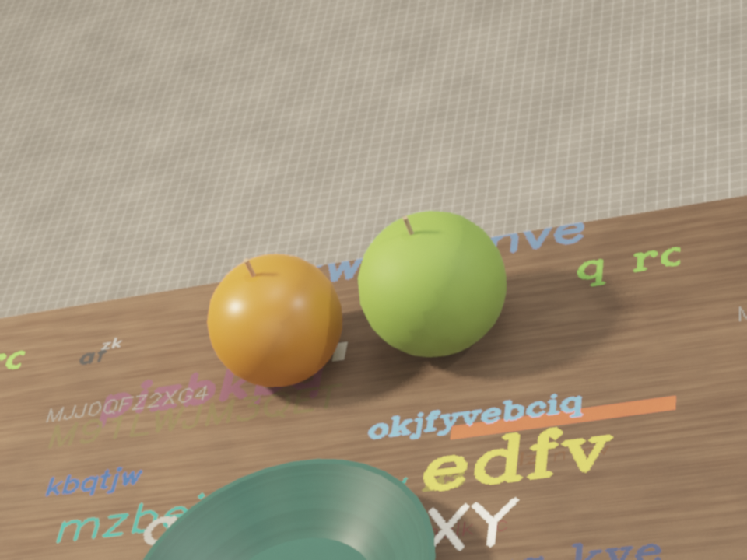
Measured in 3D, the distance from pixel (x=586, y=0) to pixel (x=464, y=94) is 198 mm.
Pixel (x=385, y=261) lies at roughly 980 mm from the camera.
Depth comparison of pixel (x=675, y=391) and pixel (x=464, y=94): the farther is pixel (x=464, y=94).
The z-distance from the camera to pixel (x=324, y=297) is 1007 mm.
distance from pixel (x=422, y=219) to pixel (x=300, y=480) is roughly 140 mm
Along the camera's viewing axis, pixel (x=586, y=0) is 2431 mm out.
